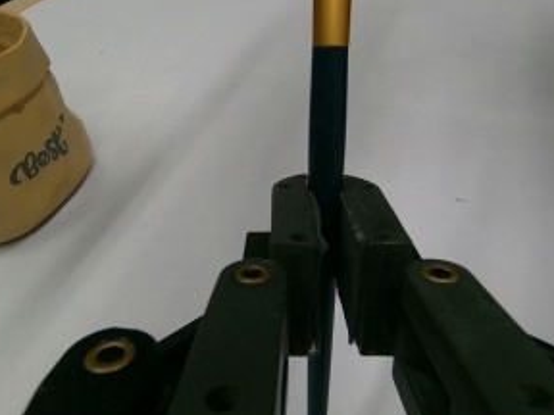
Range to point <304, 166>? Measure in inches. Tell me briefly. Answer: Its depth is about 9.0 inches.
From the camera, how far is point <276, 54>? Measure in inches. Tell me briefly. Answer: 12.2 inches from the camera.
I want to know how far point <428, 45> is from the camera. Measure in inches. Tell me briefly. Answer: It's roughly 12.2 inches from the lens.
